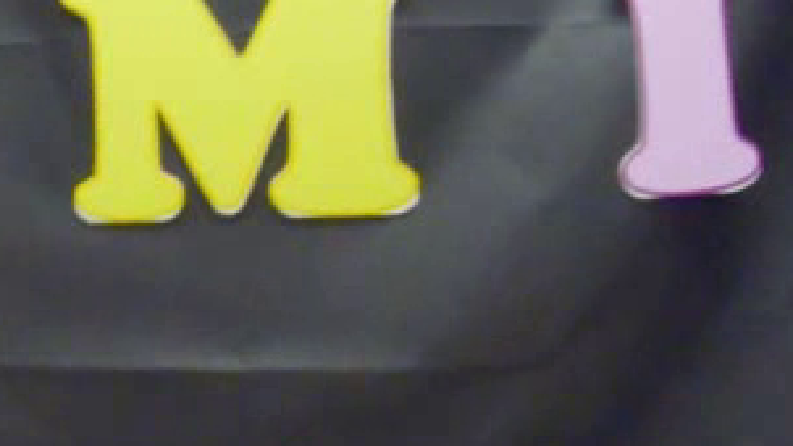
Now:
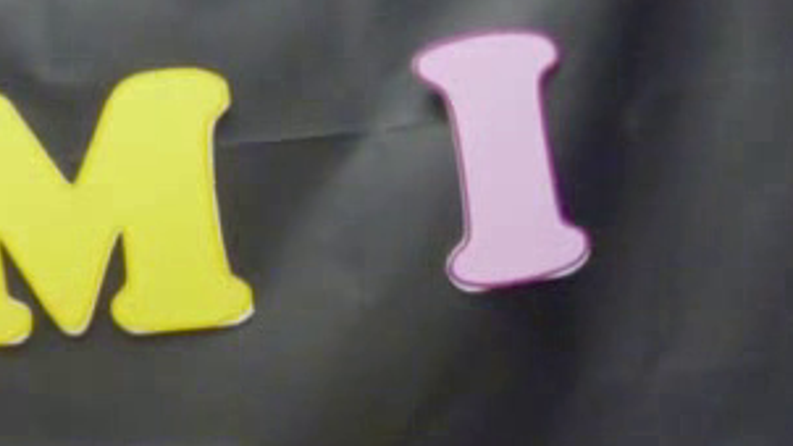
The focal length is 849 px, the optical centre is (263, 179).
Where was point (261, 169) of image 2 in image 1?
[435, 55]
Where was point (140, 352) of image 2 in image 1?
[295, 238]
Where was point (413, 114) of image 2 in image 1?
[594, 12]
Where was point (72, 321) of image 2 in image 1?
[226, 200]
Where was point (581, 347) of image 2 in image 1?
[733, 275]
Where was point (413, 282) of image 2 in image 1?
[584, 183]
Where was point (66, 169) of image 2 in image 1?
[236, 39]
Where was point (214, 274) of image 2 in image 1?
[381, 159]
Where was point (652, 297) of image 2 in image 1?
out of view
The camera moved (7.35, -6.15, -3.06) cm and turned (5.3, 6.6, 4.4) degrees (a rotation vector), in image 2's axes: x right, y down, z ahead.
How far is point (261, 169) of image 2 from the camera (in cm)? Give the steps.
Match in image 1: (435, 55)
Lens distortion: too large to triangulate
Depth by eye: about 89.2 cm
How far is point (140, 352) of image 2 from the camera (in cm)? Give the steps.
Match in image 1: (295, 238)
Lens distortion: too large to triangulate
Depth by eye: about 87.0 cm
